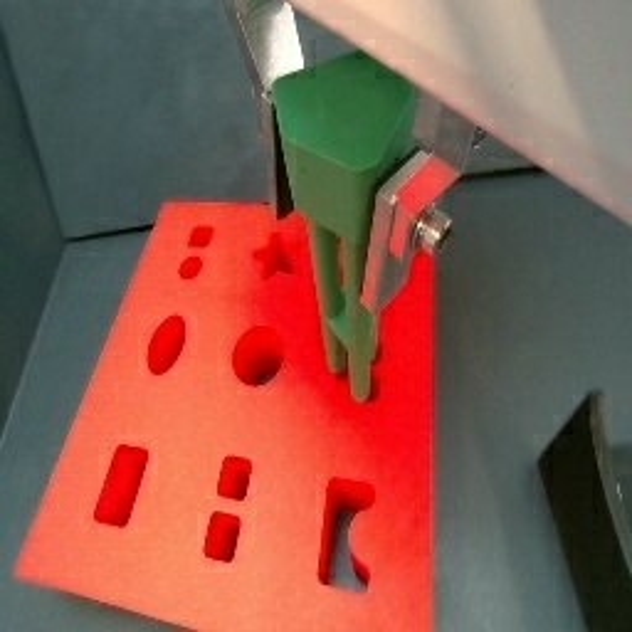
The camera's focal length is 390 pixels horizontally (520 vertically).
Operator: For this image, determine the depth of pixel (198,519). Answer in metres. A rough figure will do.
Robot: 0.22 m
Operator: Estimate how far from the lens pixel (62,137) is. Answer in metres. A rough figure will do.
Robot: 0.39 m
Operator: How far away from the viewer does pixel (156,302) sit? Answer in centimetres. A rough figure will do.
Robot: 29 cm
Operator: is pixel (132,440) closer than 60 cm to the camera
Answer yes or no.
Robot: yes
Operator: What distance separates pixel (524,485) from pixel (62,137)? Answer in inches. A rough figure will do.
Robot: 18 in
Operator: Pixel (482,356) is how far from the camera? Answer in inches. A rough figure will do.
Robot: 12 in
